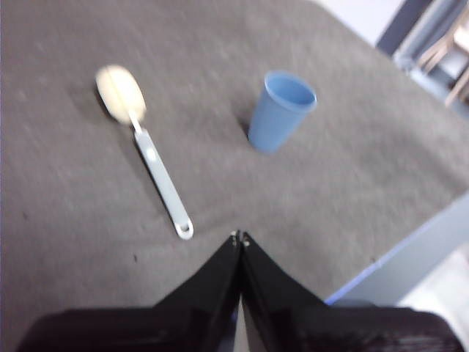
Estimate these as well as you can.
Prompt: Assume the cup at pixel (277, 119) stays where it is. Does the gripper need to move right to align with it?
Response: yes

Prompt: Is the handle at pixel (183, 224) offset to the right relative to the end effector?
Response: no

Prompt: Looking at the picture, is the cup at pixel (277, 119) down or up from the handle at pixel (183, 224)? Just say which.
Response: up

Prompt: Would the gripper fingertips undershoot the cup at pixel (277, 119) given a forward move of 0.8 m?
Response: no

